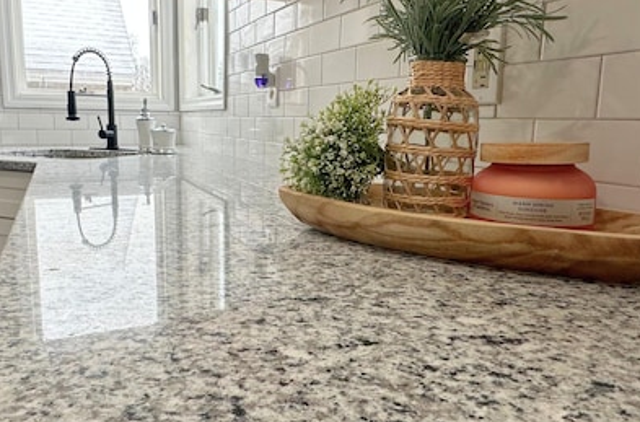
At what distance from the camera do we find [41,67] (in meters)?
2.38

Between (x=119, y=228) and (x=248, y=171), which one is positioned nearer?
(x=119, y=228)

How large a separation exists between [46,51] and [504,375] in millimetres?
2769

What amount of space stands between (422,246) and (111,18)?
2.61 meters

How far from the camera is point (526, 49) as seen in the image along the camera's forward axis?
750mm

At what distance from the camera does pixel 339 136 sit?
2.23ft

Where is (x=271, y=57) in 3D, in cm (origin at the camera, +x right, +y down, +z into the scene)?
(-17, -52, 157)

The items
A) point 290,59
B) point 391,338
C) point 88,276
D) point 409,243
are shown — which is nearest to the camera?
point 391,338

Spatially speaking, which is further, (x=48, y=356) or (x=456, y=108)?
(x=456, y=108)

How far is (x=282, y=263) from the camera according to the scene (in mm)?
572

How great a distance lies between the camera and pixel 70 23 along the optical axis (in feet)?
7.99

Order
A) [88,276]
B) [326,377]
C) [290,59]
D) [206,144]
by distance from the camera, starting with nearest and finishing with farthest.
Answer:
[326,377] → [88,276] → [290,59] → [206,144]

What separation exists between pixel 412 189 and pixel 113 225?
18.3 inches

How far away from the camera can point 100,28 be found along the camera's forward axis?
2523 mm

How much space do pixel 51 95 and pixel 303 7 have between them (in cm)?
173

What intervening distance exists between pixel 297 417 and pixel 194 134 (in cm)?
239

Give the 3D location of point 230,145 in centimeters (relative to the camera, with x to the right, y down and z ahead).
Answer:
(-39, -28, 198)

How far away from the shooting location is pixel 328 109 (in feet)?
2.27

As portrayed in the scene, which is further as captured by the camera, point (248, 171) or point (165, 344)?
point (248, 171)

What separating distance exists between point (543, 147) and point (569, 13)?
0.93ft

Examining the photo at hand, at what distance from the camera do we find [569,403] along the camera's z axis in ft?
0.98

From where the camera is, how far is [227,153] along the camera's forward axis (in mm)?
2021

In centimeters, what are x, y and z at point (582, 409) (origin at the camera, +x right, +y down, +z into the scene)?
(16, 12, 29)
